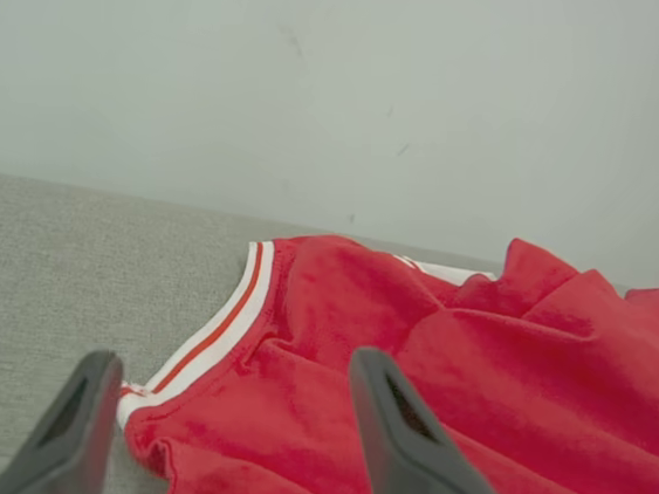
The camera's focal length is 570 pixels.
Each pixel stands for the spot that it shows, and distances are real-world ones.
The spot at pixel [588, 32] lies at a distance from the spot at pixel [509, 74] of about 0.089 m.
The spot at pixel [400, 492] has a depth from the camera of 0.080 m.
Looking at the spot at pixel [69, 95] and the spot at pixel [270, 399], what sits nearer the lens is the spot at pixel [270, 399].
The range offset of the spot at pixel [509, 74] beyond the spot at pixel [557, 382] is 0.432 m.
